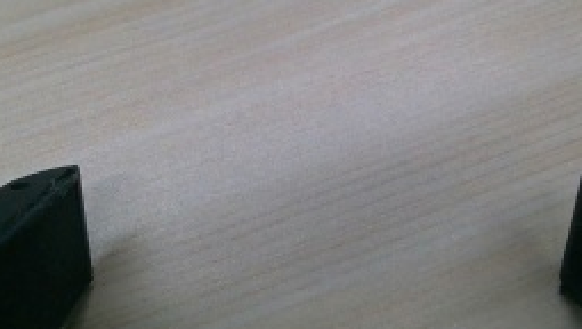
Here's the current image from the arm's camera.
estimated 3D distance, the point at (x=19, y=282) to the point at (x=220, y=323): 3.9 cm.
depth of the point at (x=227, y=289): 9.8 cm.
farther from viewpoint the point at (x=19, y=282) vs the point at (x=133, y=49): The point at (x=133, y=49).
the point at (x=220, y=323) camera range: 9.6 cm.
measured distance the point at (x=163, y=325) to the point at (x=133, y=49): 6.9 cm.
depth to the point at (x=163, y=325): 9.6 cm.
the point at (x=421, y=183) z distance from camera: 10.8 cm.
Euclidean the point at (x=421, y=183)–the point at (x=227, y=289): 4.7 cm.
